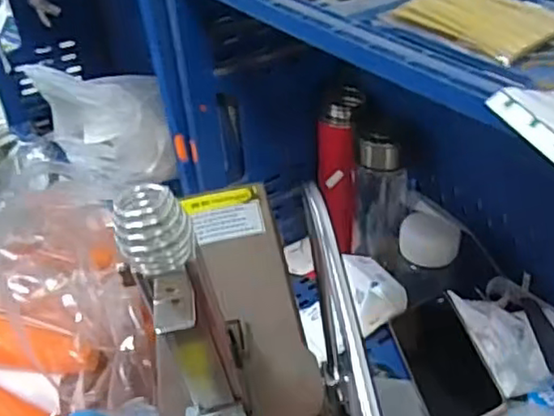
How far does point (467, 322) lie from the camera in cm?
65.9

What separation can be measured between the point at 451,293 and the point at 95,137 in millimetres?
568

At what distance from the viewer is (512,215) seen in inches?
26.19

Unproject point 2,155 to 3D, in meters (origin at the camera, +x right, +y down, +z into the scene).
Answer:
(-0.433, -0.081, 1.109)

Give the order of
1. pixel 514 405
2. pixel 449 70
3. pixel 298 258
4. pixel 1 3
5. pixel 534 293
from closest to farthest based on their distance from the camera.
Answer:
1. pixel 449 70
2. pixel 514 405
3. pixel 534 293
4. pixel 298 258
5. pixel 1 3

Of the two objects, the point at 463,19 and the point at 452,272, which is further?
the point at 452,272

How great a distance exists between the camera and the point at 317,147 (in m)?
0.77

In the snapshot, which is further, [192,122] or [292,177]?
[292,177]

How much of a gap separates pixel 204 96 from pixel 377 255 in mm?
272

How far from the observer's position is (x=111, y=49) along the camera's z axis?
1.21 meters

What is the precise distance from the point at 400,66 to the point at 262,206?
158 millimetres

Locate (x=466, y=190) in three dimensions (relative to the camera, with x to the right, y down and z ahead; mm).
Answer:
(215, -21, 704)

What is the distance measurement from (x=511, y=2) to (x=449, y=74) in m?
0.14

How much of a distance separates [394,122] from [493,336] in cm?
27.0

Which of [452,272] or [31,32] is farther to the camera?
[31,32]

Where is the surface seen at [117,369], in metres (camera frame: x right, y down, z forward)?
(-0.105, 0.108, 0.439)

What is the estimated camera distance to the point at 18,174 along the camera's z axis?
1.01 metres

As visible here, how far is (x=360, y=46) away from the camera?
42.8 cm

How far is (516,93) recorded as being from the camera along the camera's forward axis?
0.35 meters

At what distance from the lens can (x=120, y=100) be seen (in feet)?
2.81

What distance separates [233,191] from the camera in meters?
0.51

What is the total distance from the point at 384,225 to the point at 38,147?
0.61 meters

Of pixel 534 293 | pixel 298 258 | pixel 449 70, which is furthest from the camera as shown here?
pixel 298 258
